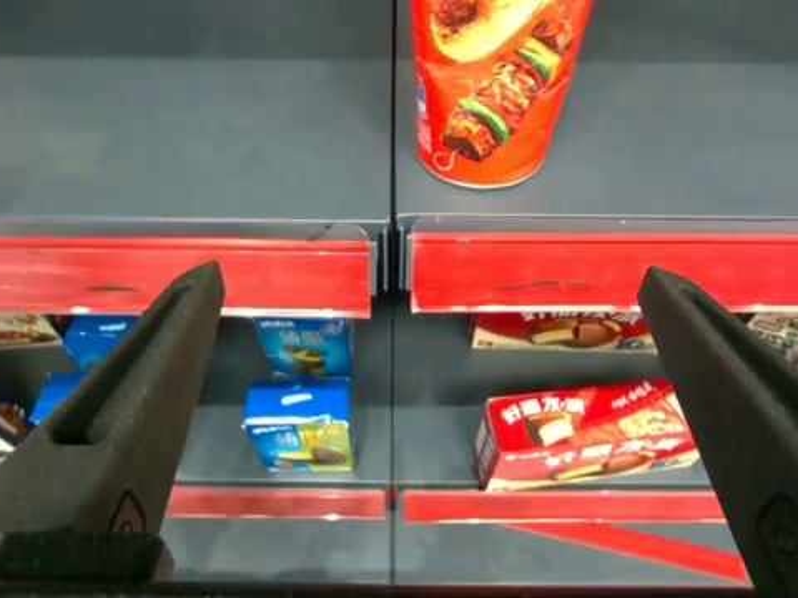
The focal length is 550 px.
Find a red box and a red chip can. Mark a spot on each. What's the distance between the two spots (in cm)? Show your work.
Red box: pixel (559, 437), depth ≈ 50.5 cm
Red chip can: pixel (496, 47), depth ≈ 21.7 cm
Gap in the image plane ≈ 25.7 cm
Depth gap = 50.5 − 21.7 = 28.8 cm
Distance = √(gap in the image plane² + depth gap²) = √(25.7² + 28.8²) = 38.6 cm
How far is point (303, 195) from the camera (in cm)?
27.2
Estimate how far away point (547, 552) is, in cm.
86.1
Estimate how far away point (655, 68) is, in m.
0.330
